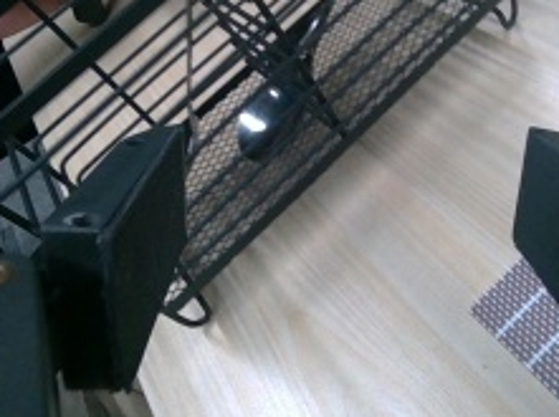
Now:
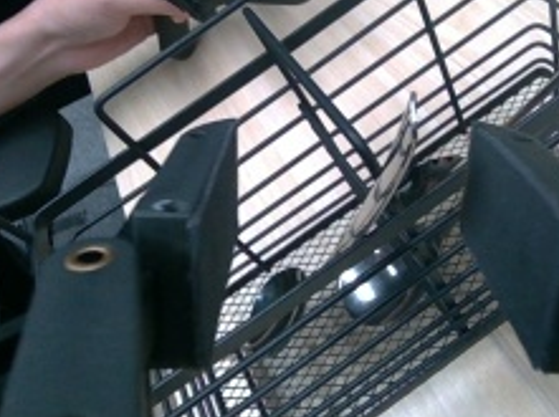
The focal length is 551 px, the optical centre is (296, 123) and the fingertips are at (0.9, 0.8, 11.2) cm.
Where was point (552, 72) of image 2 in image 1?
out of view
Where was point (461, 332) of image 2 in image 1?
[344, 134]
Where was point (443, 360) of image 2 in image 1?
[328, 159]
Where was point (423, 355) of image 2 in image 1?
[309, 162]
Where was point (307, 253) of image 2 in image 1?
[206, 122]
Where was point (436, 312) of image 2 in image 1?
[319, 125]
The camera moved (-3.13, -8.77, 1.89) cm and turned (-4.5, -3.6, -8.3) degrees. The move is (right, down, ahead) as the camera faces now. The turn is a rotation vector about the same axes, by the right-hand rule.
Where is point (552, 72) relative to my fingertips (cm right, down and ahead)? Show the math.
Same point in image 1: out of view, so can't triangulate
Depth by eye ≈ 24.9 cm
Right of the camera = (x - centre x) · depth / focal length = (552 - 296) · 24.9 / 551 = 11.6 cm
Down from the camera = (y - centre y) · depth / focal length = (72 - 123) · 24.9 / 551 = -2.3 cm
Offset = (right, down, depth) - fingertips = (11.6, -2.3, 24.9) - (0.9, 0.8, 11.2) = (10.7, -3.1, 13.7) cm
Between the fingers? no
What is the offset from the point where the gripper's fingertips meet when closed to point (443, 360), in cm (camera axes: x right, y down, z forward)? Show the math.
Same point in image 1: (328, 159)
Lens distortion: small
Corrected for the turn = (328, 159) rotated by (4.5, 3.6, 8.3) degrees = (360, 123)
Parallax in y = 123 - 360 = -237 px
Pixels from centre = 123 - 123 = 0 px
Depth = (focal length · move down - pixels from centre · move ahead) / parallax = (551 · (-8.77) - 0 · 1.89) / (-237) = (-4832.27 - 0) / (-237) = -4832.27 / (-237) = 20.4 cm
Right of the camera = (x - centre x) · depth / focal length = (443 - 296) · 20.4 / 551 = 5.4 cm
Down from the camera = (y - centre y) · depth / focal length = (360 - 123) · 20.4 / 551 = 8.8 cm
Offset = (right, down, depth) - fingertips = (5.4, 8.8, 20.4) - (0.9, 0.8, 11.2) = (4.5, 8.0, 9.2) cm
Between the fingers? no
